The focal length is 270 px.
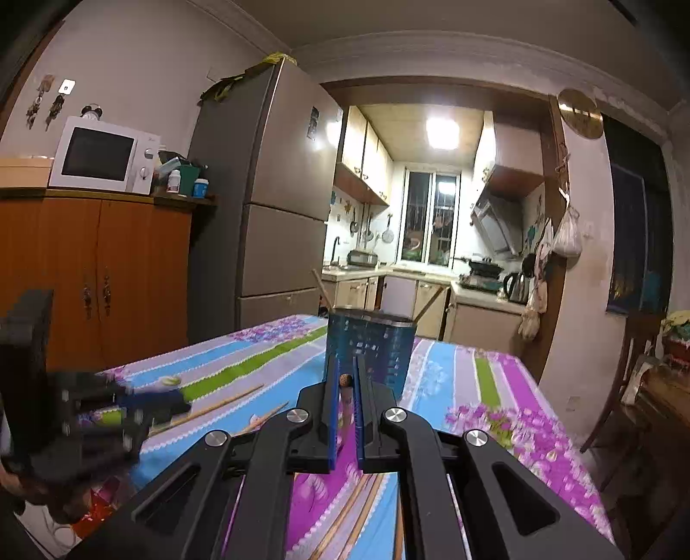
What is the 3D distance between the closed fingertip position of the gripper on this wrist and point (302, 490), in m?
0.195

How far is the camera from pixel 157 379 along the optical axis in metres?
0.365

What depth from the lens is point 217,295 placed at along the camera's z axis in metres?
1.012

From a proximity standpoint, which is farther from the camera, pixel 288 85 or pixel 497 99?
pixel 497 99

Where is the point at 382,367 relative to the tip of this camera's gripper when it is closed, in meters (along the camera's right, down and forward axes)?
(0.062, 0.084, 0.290)

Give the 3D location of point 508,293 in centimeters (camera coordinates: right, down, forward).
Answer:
(111.2, -0.5, 154.9)

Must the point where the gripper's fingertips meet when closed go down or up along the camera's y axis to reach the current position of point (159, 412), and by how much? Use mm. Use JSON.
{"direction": "down", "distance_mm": 52}

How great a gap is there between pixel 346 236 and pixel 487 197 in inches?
70.52

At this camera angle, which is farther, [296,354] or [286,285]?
[286,285]

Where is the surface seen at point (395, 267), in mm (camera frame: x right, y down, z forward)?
(688, -351, 3454)

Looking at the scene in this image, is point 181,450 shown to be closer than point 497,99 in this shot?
Yes

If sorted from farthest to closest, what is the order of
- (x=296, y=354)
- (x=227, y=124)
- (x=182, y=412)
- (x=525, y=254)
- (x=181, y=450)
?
(x=525, y=254) → (x=227, y=124) → (x=296, y=354) → (x=181, y=450) → (x=182, y=412)

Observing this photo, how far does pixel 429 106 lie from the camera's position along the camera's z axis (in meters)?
1.803

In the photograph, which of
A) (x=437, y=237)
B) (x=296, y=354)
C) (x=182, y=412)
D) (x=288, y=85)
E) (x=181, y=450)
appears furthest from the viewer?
(x=437, y=237)

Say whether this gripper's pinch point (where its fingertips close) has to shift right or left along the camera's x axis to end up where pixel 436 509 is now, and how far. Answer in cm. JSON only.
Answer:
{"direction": "right", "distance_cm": 1.9}

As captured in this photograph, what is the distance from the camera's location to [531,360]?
49.60 inches

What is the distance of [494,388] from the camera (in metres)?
0.484

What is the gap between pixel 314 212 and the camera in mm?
1256

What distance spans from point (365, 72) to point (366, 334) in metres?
1.768

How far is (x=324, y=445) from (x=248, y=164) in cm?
105.0

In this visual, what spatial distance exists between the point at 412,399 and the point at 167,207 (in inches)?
39.54

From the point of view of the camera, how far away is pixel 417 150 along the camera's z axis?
2.858m

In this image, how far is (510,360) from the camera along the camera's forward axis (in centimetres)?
66.2

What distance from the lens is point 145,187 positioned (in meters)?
0.717

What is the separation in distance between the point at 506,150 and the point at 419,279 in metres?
1.890

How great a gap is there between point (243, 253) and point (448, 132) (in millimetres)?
2459

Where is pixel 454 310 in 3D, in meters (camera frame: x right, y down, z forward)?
(0.725, 0.111, 1.633)
